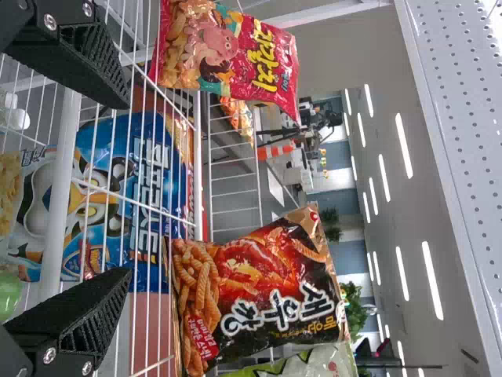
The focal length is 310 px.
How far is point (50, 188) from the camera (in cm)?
41.8
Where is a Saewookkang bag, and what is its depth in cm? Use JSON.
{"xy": [256, 292], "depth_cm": 35.3}
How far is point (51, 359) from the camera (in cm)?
8.4
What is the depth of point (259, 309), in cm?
35.0
